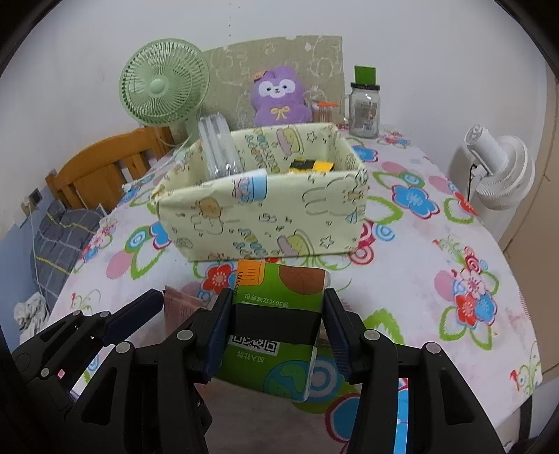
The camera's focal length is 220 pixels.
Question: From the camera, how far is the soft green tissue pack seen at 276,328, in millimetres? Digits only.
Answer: 97

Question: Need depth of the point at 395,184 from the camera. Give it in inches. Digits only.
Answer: 12.1

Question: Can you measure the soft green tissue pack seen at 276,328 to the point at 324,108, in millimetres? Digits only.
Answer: 527

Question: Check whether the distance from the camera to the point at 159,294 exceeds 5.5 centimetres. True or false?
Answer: True.

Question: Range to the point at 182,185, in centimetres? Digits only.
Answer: 22.0

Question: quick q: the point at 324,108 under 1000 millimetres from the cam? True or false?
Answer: True.

